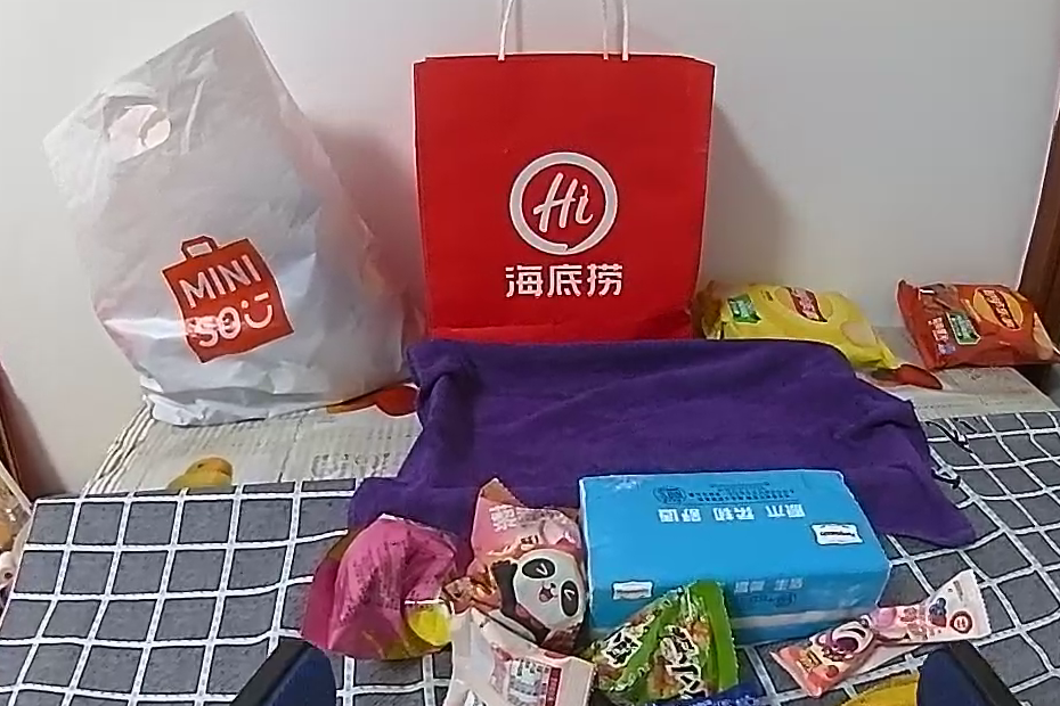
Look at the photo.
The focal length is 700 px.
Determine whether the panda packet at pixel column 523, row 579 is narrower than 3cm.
no

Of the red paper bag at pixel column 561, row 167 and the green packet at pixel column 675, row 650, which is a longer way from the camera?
red paper bag

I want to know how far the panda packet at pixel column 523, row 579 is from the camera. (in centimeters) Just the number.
31.1

